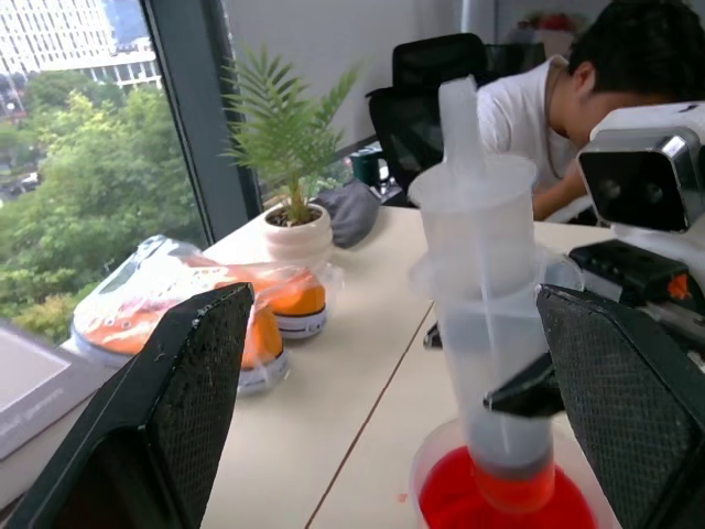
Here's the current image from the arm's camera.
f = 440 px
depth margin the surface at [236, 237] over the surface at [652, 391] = 56.6 cm
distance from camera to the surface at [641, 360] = 6.5 cm
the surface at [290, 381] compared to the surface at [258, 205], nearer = The surface at [290, 381]
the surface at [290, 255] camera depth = 52.6 cm
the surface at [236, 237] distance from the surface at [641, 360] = 60.3 cm
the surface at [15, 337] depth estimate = 30.0 cm
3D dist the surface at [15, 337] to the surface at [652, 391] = 36.7 cm
